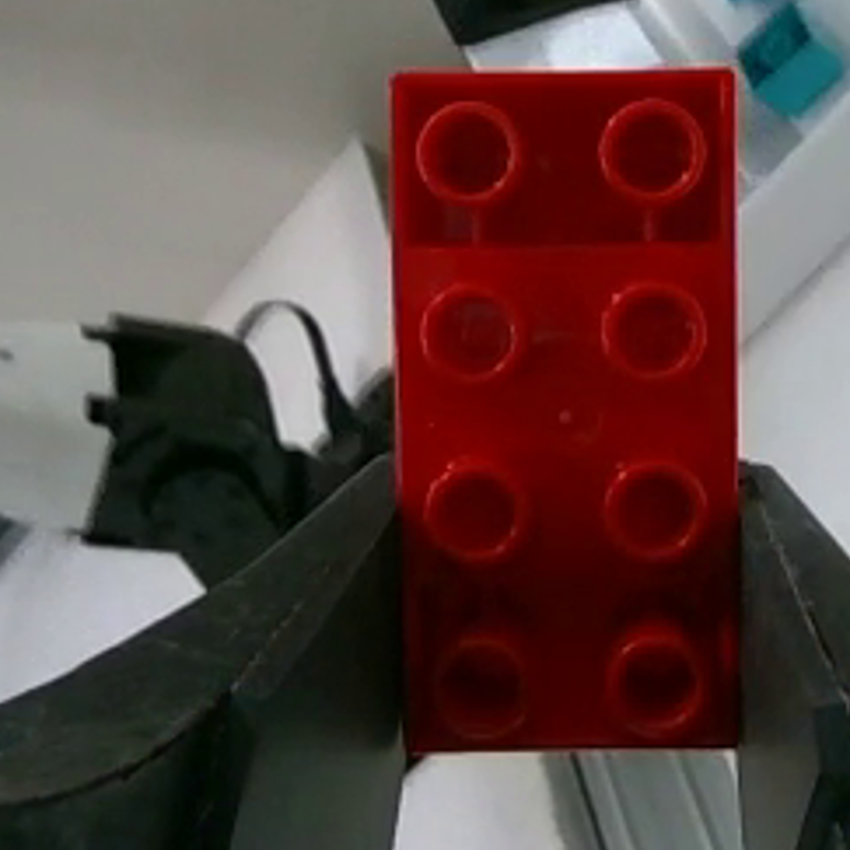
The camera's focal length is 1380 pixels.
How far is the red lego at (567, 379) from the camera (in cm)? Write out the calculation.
Physical size ≈ 6.2 cm
Edges: (563, 76), (572, 747)
Size in the image = √((572 - 563)² + (747 - 76)²) = 671 px
Depth = focal length × physical size / size in the image = 1380 × 6.2 / 671 = 12.8 cm
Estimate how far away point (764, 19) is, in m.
0.565
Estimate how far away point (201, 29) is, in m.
0.734
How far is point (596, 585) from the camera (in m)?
0.126
